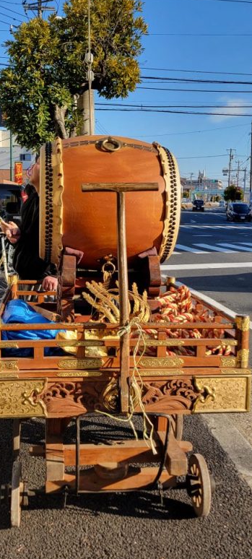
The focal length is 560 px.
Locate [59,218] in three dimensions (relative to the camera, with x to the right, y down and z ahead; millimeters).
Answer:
(-409, -376, 3468)

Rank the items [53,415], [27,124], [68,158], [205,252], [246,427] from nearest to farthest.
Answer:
[53,415] < [68,158] < [246,427] < [27,124] < [205,252]

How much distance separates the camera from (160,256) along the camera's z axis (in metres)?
3.89

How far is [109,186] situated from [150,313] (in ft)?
3.35

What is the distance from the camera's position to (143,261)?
3.75m

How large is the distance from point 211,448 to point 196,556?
1255 mm

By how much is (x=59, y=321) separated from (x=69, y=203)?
0.73 m

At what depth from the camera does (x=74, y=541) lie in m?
2.77

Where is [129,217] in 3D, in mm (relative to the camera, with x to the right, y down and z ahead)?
(23, -393, 3554)

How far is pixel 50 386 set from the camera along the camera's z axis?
8.87 feet

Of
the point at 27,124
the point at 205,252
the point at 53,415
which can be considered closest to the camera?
the point at 53,415

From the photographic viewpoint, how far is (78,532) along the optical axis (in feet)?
9.35

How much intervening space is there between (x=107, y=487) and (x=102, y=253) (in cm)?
148

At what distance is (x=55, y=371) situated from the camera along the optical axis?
2684mm

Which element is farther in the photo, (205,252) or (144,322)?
(205,252)

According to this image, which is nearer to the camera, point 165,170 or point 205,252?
point 165,170

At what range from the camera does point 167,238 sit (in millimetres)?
3755

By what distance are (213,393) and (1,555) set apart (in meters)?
1.26

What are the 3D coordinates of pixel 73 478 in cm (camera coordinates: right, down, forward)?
(-26, 99, 281)

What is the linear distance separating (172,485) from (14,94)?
31.4 ft

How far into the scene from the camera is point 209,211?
2988 inches

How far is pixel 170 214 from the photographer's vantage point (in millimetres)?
3656

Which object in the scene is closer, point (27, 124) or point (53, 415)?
point (53, 415)
